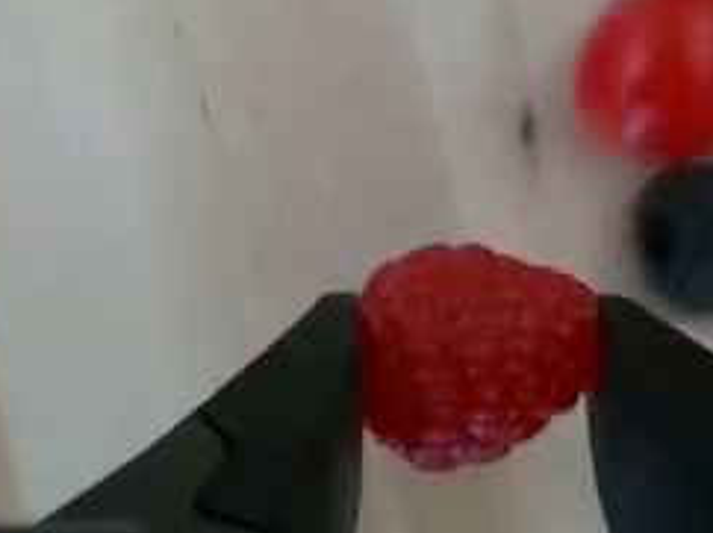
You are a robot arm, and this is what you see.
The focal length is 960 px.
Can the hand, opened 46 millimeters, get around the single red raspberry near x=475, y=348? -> Yes.
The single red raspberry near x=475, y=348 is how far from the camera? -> Close to 8.8 centimeters.
